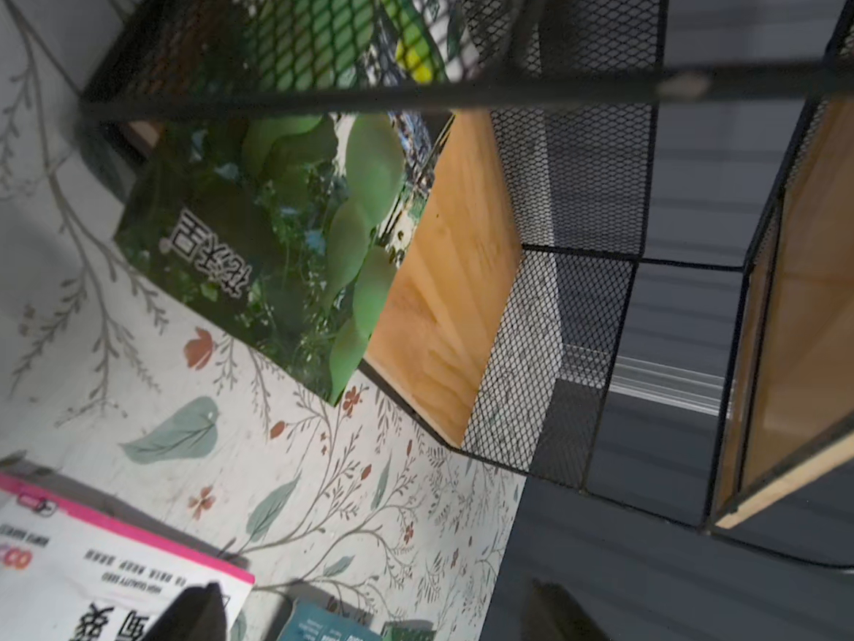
Q1. relative position of the green gourd seed bag located at [275, 251] wrt fingertips in gripper coords
Report lengths in cm.
A1. 2.6 cm to the left, 4.3 cm up, 7.4 cm forward

